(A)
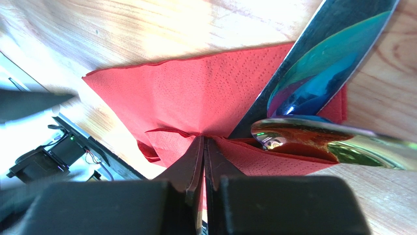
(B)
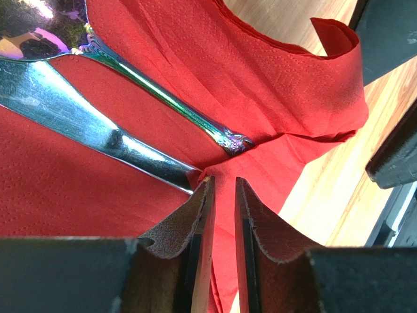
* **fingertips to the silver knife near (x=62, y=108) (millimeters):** 78
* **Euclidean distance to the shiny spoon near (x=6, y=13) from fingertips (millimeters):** 105
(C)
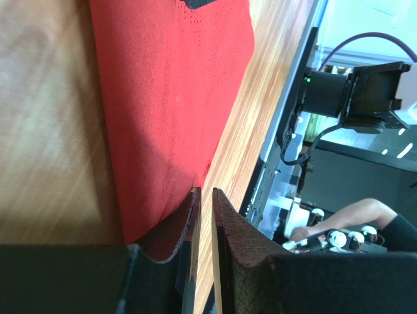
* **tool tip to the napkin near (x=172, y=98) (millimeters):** 67
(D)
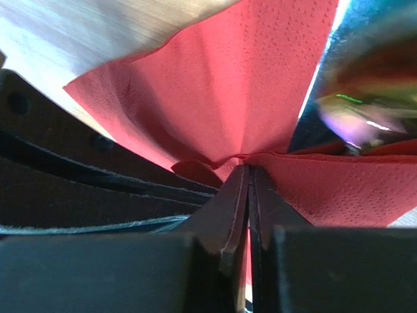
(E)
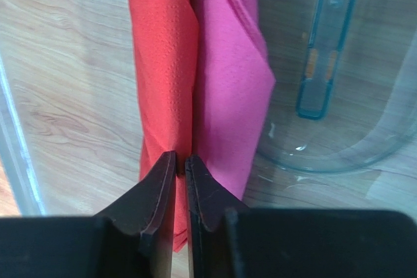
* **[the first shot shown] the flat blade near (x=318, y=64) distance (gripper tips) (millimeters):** 95
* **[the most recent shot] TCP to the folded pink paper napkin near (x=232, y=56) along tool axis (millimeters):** 18
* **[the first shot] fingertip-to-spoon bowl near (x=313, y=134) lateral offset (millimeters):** 45 right
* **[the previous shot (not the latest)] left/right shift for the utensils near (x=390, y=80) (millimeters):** 36 right
